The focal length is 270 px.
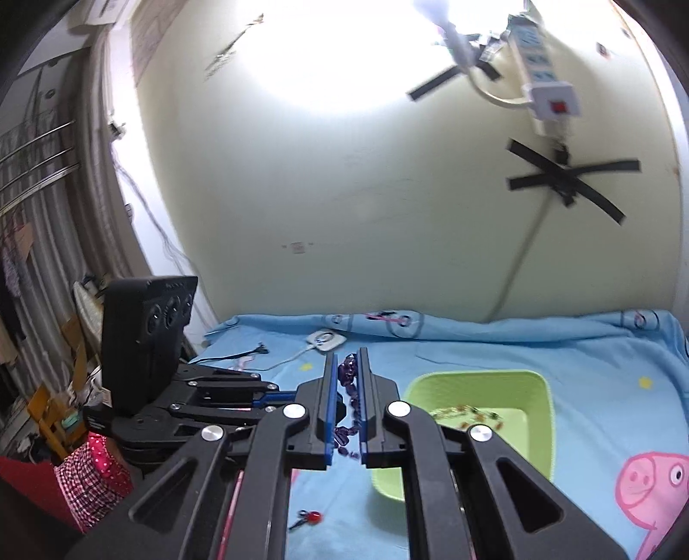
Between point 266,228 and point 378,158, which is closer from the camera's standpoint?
point 378,158

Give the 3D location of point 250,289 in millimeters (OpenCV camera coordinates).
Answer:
(-268, -14, 701)

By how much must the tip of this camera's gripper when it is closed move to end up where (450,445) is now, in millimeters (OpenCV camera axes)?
(29, 8, -64)

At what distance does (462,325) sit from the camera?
1.277ft

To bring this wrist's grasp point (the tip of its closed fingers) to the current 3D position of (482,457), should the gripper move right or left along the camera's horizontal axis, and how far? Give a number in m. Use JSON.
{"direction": "right", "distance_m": 0.034}

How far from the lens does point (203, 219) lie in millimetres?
667

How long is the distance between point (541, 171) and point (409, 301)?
1.021ft

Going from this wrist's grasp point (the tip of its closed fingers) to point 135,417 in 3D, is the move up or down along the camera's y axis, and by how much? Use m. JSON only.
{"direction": "down", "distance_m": 0.026}

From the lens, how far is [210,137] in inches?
19.69

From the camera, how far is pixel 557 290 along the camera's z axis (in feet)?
1.02

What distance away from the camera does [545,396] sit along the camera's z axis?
0.676 feet

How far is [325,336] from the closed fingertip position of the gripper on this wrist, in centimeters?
43.9

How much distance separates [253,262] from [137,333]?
1.857 ft

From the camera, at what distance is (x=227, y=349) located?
683 mm

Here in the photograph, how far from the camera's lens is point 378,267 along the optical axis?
46.4 centimetres

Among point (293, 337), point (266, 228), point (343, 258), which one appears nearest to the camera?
point (343, 258)

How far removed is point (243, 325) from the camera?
2.547ft

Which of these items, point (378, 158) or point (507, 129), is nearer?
point (507, 129)

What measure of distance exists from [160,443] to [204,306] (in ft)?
2.98

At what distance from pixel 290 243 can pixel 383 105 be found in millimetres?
333

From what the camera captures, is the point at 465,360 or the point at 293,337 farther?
the point at 293,337

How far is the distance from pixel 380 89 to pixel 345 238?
266 mm

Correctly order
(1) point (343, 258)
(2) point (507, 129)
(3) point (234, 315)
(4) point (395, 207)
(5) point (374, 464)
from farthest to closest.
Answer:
(3) point (234, 315)
(1) point (343, 258)
(4) point (395, 207)
(2) point (507, 129)
(5) point (374, 464)

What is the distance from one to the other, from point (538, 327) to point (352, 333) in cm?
35.5

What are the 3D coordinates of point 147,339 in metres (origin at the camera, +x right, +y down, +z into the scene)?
(-0.100, 0.023, 0.105)

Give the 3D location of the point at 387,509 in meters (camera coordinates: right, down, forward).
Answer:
(0.042, 0.223, 0.206)

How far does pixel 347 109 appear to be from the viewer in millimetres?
342
